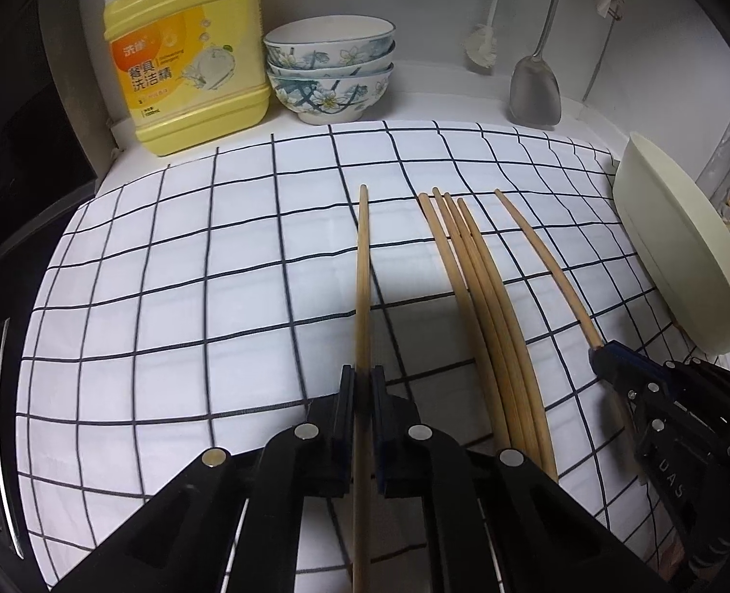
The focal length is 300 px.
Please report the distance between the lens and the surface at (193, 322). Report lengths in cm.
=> around 13.9 cm
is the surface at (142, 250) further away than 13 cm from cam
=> yes
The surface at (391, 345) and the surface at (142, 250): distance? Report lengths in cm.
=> around 17.4 cm
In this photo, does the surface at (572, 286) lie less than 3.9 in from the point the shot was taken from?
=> no
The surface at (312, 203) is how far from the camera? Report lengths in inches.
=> around 7.3 in
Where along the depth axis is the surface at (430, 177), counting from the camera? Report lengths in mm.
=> around 209 mm
